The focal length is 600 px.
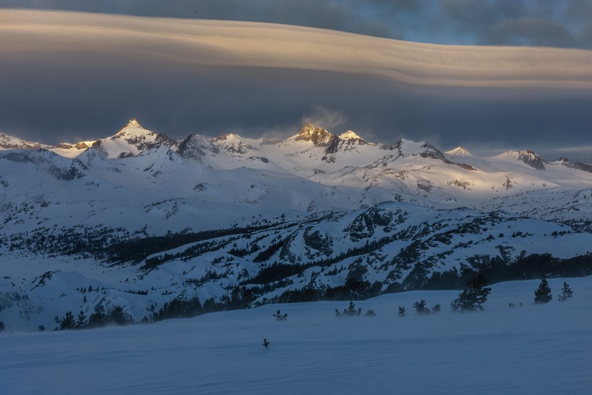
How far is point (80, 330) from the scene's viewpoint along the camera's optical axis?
60.9 metres

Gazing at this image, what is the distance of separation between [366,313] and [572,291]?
18652mm

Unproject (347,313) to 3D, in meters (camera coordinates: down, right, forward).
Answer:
(11.22, 4.97, 58.38)

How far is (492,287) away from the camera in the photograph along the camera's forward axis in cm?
6825

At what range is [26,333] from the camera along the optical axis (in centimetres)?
5897

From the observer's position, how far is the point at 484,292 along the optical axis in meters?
52.0

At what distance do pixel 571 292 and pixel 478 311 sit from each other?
921 centimetres

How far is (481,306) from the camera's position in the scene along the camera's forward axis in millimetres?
50625

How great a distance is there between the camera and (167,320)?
74562mm

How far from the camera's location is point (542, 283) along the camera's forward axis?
5241cm

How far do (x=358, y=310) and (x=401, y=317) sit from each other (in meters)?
7.56

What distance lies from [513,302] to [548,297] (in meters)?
5.11

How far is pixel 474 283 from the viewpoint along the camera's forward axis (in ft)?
171

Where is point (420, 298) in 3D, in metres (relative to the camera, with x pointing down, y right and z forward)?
(10.83, 13.33, 64.38)

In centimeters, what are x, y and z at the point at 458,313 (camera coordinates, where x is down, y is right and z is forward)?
(976, 1374, 5078)

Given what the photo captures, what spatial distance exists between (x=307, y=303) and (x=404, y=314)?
27.8 meters

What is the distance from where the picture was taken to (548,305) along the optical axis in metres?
47.7
